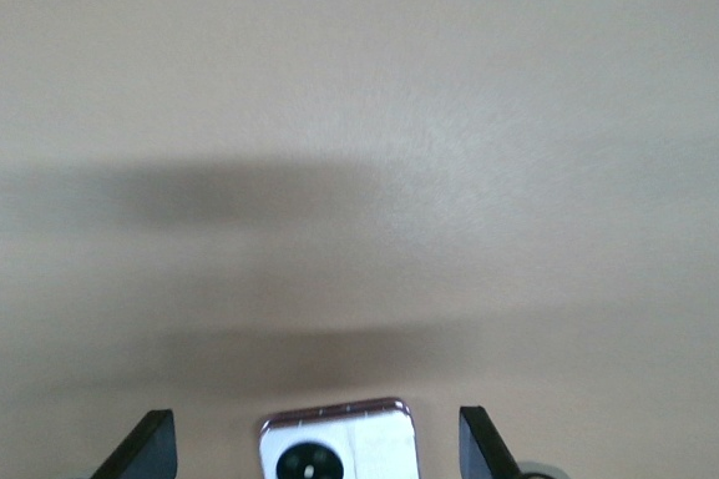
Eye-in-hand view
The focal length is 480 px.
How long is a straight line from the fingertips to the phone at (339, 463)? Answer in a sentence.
The gap from the gripper tips to the phone at (339, 463) is around 3.3 in.

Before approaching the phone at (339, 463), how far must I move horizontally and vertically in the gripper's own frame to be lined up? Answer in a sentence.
The gripper should go 0.3 in to the right and 2.2 in down.

